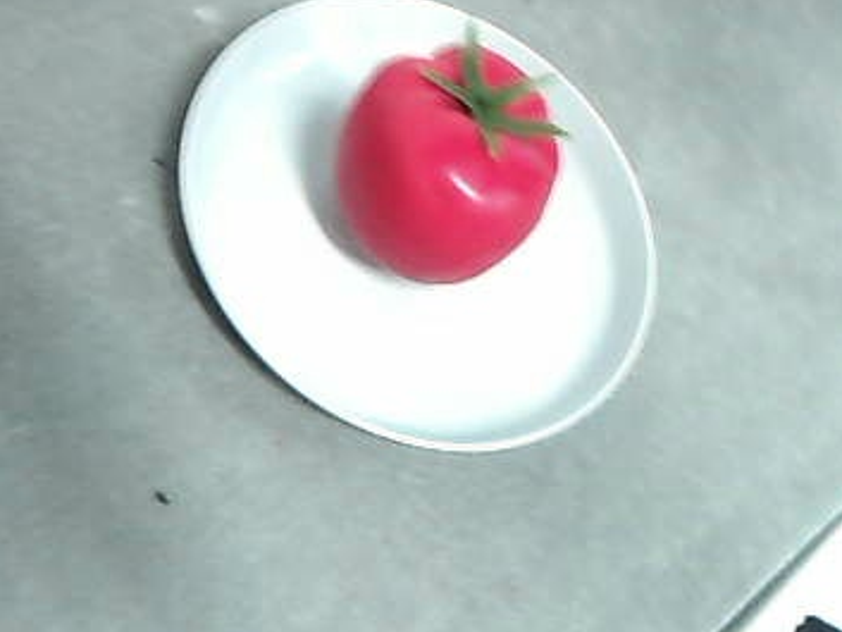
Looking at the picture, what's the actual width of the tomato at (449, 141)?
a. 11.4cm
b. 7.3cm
b
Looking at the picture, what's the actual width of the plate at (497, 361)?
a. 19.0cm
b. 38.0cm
a
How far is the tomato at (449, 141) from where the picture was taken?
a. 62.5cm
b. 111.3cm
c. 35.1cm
c
